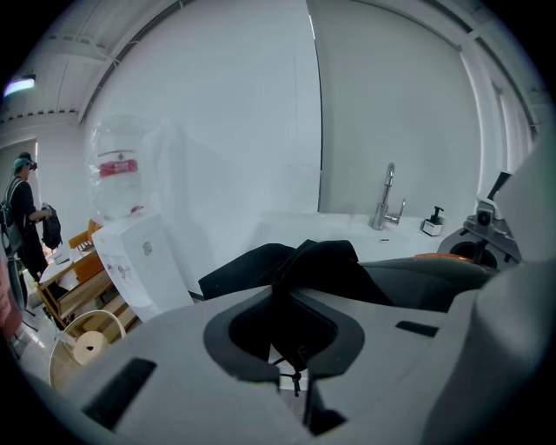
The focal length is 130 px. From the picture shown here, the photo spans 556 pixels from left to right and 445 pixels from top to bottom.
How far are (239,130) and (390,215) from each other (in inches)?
28.25

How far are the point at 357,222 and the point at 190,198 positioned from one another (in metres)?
0.825

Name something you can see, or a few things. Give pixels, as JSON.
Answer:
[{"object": "person", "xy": [27, 229]}, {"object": "bag", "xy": [326, 265]}, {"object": "wall", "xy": [399, 103]}, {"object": "clear bottle", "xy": [117, 170]}, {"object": "small pump bottle", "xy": [433, 224]}]

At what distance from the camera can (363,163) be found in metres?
0.567

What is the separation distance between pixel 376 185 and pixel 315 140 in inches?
16.67

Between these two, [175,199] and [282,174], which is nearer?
[282,174]

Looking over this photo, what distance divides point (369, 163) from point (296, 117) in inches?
17.08

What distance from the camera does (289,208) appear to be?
21.96 inches

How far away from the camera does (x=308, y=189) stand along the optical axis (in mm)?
518

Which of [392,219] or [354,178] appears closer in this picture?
[392,219]

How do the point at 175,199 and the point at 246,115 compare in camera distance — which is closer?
the point at 246,115

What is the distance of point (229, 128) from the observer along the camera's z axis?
481mm

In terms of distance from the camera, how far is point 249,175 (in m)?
0.538

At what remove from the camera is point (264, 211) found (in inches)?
22.90

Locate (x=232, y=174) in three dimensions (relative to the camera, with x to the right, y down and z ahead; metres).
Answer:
(-0.199, -0.208, 0.548)

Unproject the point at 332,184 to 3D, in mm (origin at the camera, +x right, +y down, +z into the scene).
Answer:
(283, -186, 630)

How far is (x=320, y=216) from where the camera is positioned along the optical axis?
1.785 ft

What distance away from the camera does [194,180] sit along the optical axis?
587 mm
